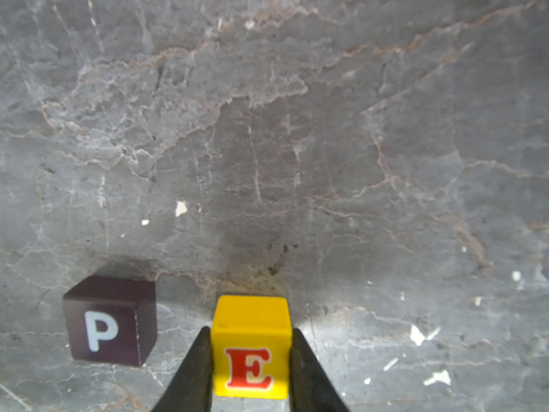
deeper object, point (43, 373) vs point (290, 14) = point (43, 373)
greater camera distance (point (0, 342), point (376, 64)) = point (0, 342)
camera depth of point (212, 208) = 9 cm
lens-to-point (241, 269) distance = 10 cm
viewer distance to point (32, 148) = 8 cm
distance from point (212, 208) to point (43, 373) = 13 cm
